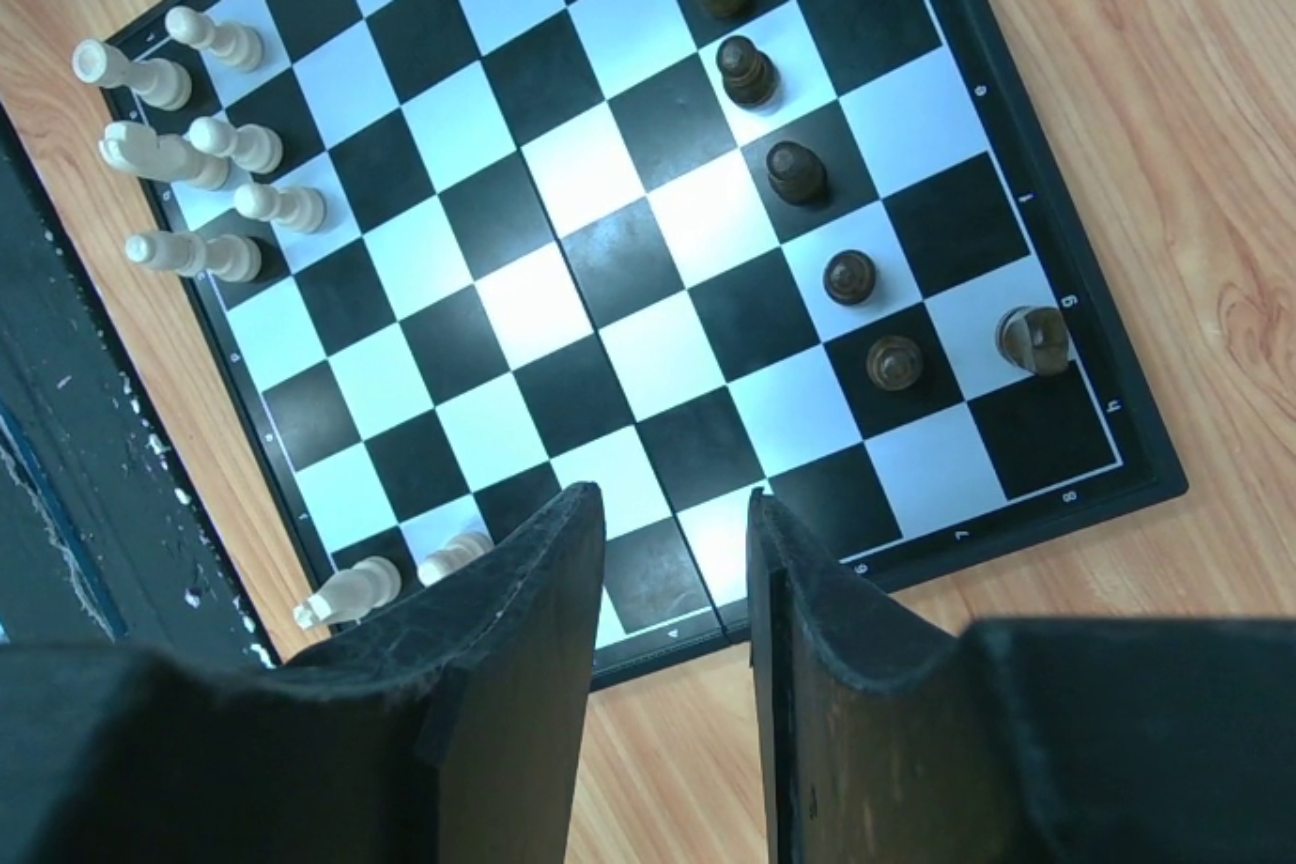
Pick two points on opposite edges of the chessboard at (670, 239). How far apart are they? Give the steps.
True span ≈ 28.2 cm
Endpoints: (232, 388), (1036, 116)
Span in the image = √((1036 - 232)² + (388 - 116)²) = 849 px
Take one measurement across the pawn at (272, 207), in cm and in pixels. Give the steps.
True span ≈ 2.8 cm
Endpoints: (234, 204), (326, 212)
Span in the image = √((326 - 234)² + (212 - 204)²) = 92 px
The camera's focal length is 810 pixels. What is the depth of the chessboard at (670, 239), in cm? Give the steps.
Distance = focal length × true span / span in the image = 810 × 28.2 / 849 = 26.9 cm
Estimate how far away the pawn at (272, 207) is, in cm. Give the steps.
Distance = focal length × true span / span in the image = 810 × 2.8 / 92 = 24.7 cm
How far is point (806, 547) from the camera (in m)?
0.111
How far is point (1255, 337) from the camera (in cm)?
22.8
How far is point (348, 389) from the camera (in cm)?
28.0
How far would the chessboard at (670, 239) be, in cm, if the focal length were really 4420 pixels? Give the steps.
Distance = focal length × true span / span in the image = 4420 × 28.2 / 849 = 146.8 cm
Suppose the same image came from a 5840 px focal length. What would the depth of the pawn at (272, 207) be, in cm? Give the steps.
Distance = focal length × true span / span in the image = 5840 × 2.8 / 92 = 177.7 cm
